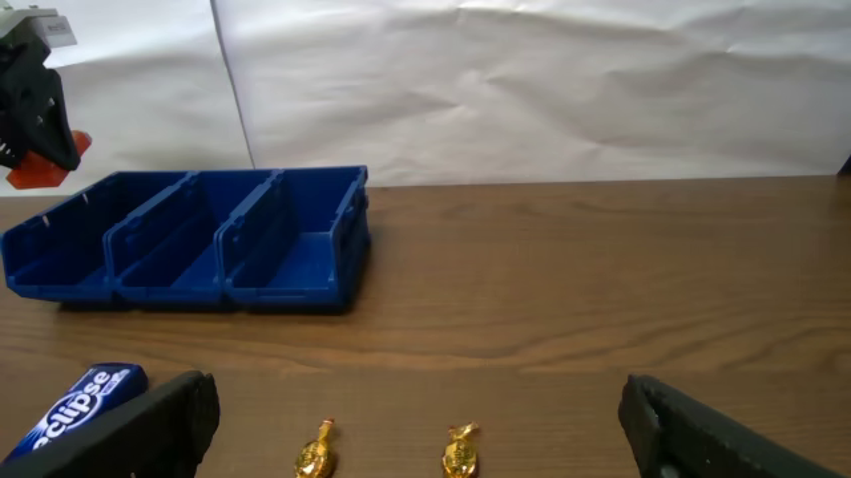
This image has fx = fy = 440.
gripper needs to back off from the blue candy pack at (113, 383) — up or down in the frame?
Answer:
up
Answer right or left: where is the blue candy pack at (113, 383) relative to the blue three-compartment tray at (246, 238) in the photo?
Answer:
left
